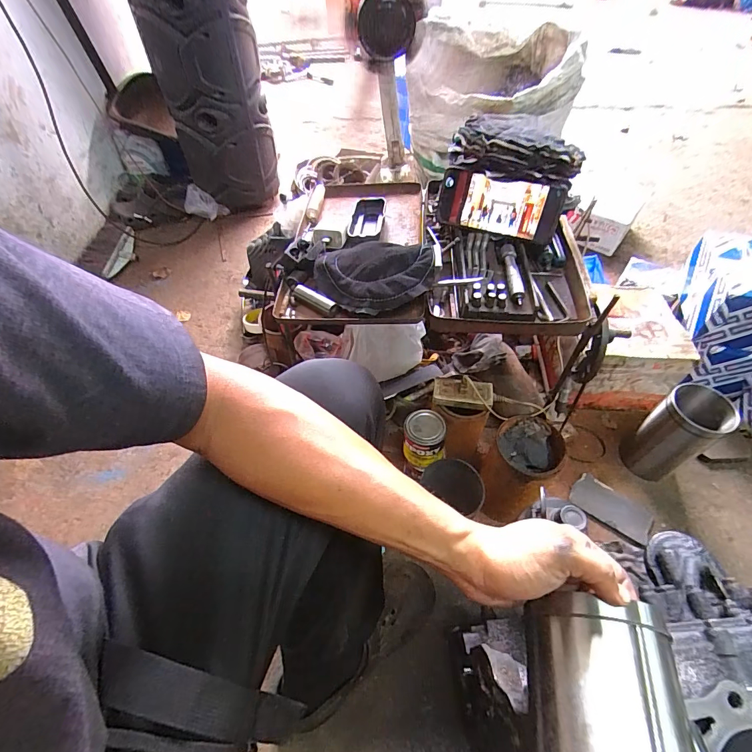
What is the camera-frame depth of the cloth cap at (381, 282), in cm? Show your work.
Edges: (313, 273), (433, 282)
Physical size across the view ≈ 16.0 cm
Size in the image = √((433 - 313)² + (282 - 273)²) = 120 px
Focal length ≈ 400 px
Distance from the camera = focal length · physical size / size in the image = 400 · 16.0 / 120 = 53.3 cm
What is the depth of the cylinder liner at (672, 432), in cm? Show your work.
Edges: (625, 466), (725, 397)
Physical size across the view ≈ 22.0 cm
Size in the image = √((725 - 625)² + (466 - 397)²) = 121 px
Distance from the camera = focal length · physical size / size in the image = 400 · 22.0 / 121 = 72.7 cm
